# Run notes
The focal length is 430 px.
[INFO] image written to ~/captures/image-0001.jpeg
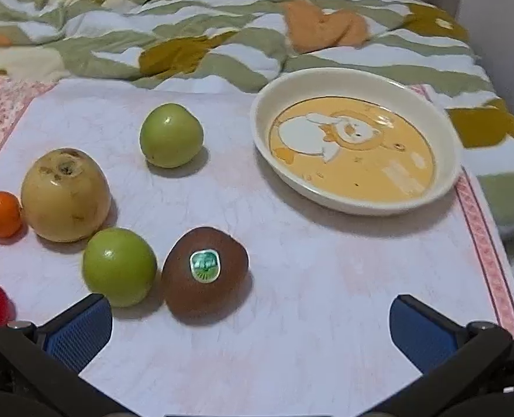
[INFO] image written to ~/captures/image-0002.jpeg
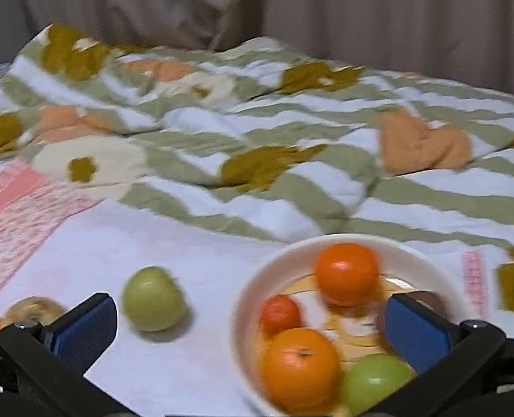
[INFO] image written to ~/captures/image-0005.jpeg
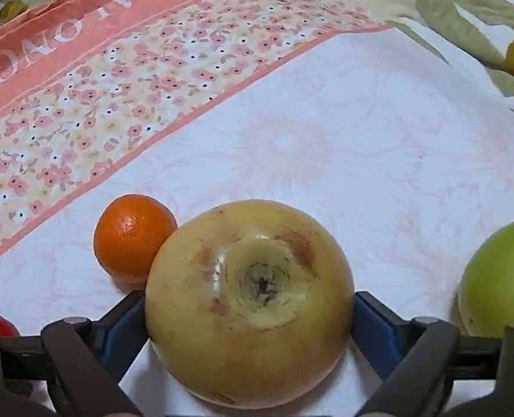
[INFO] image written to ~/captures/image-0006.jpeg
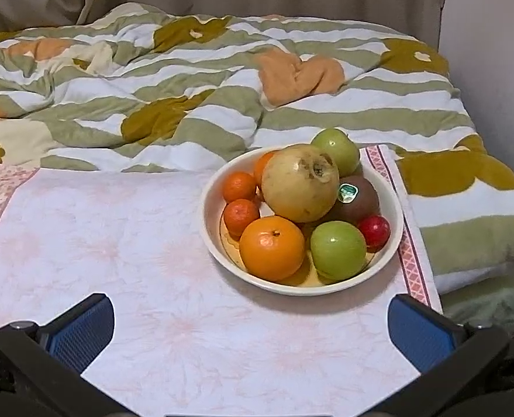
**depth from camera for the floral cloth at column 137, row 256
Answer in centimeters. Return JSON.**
{"result_cm": 42.4}

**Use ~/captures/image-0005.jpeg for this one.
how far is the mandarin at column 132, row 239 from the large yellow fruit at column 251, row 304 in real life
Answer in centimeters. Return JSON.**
{"result_cm": 7.4}

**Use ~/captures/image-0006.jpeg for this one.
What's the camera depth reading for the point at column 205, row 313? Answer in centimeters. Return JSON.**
{"result_cm": 38.0}

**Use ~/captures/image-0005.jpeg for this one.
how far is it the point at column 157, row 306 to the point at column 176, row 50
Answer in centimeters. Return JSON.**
{"result_cm": 21.3}

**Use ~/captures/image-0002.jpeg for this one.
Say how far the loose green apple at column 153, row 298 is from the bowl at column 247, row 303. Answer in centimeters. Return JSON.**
{"result_cm": 7.7}

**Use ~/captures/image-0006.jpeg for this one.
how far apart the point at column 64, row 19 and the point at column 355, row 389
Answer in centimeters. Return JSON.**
{"result_cm": 152.8}

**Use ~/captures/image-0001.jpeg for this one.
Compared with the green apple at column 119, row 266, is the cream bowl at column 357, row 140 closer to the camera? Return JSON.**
{"result": false}

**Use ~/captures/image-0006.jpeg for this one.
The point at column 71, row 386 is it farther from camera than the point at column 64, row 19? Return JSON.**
{"result": false}

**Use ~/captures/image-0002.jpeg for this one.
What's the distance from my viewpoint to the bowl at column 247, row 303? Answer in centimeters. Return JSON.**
{"result_cm": 35.4}

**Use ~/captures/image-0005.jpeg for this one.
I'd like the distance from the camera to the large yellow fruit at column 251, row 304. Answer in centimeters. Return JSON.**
{"result_cm": 10.9}

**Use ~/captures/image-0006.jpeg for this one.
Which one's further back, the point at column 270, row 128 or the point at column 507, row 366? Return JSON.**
{"result": "point at column 270, row 128"}

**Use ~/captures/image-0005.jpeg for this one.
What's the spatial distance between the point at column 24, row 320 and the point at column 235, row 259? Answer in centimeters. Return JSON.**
{"result_cm": 13.0}

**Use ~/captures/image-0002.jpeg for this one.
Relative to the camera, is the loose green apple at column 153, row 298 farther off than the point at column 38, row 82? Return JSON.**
{"result": false}

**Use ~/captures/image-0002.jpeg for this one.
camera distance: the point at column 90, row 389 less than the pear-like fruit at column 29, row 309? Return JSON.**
{"result": true}

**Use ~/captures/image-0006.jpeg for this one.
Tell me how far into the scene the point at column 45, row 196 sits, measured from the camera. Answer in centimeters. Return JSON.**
{"result_cm": 48.9}

